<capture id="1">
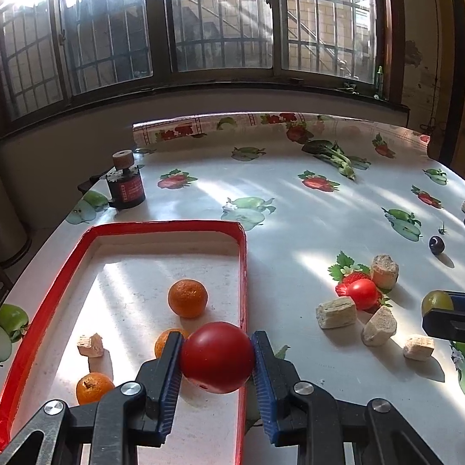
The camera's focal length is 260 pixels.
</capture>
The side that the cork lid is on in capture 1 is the left.
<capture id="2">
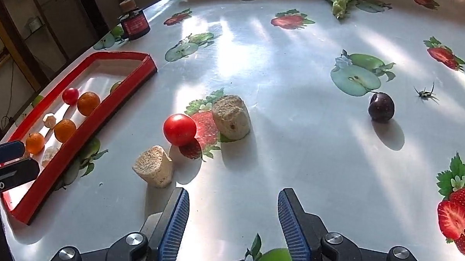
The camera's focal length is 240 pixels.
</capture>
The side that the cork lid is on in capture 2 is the left.
